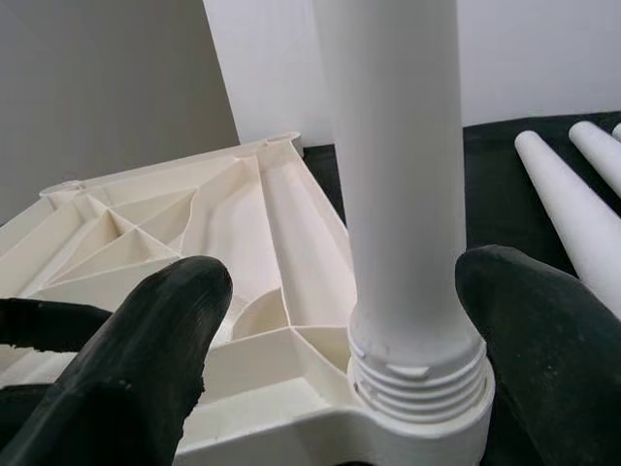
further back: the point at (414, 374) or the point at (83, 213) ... The point at (83, 213)
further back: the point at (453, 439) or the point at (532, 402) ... The point at (453, 439)
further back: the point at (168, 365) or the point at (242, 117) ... The point at (242, 117)
